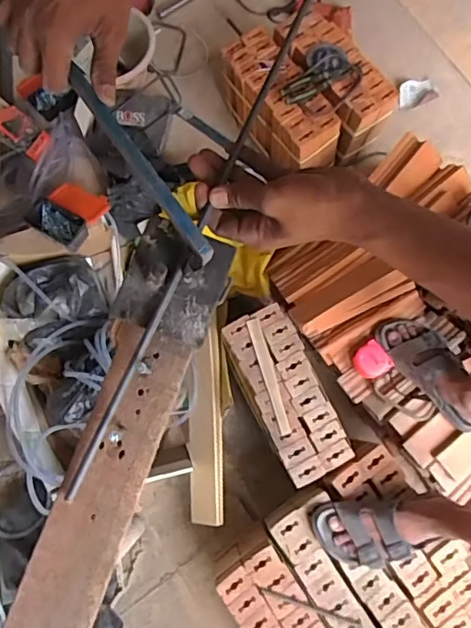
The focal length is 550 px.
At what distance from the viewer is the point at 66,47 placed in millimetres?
398

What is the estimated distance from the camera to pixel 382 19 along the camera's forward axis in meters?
1.549

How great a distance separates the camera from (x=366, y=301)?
1133mm

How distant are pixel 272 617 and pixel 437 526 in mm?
344

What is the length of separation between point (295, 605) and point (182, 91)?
1249 mm

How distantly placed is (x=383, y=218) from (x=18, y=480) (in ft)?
3.821

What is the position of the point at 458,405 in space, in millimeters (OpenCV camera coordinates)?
(418, 157, 1115)

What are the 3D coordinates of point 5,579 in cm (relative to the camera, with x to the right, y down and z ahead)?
(-46.2, 50.9, 112.5)

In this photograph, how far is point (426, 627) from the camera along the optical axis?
43.54 inches

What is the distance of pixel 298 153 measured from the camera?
50.57 inches

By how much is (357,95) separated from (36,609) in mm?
1217

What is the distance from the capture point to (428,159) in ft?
4.113

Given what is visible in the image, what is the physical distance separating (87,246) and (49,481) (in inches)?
22.18

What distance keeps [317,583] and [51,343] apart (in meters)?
0.713

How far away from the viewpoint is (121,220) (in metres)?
1.381

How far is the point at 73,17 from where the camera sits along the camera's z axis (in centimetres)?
38.1

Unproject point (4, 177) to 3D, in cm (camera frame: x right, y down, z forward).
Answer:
(-64.1, -39.3, 143.5)

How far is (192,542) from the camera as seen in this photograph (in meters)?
1.311
